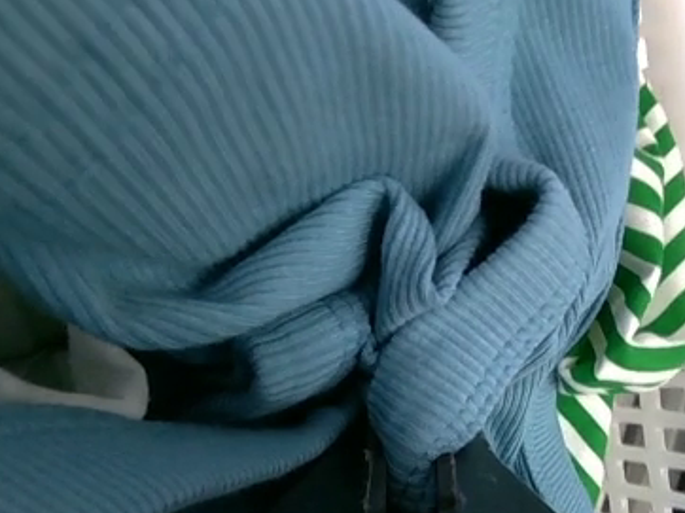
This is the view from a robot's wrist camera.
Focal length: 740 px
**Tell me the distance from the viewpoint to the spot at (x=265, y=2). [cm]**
8.6 cm

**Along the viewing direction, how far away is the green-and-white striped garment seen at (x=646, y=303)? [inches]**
6.0 in

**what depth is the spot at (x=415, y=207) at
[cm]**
10.6 cm

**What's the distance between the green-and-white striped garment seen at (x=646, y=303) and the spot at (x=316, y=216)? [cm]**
8.6 cm

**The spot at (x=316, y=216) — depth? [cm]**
10.4 cm

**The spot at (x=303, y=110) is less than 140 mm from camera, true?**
yes

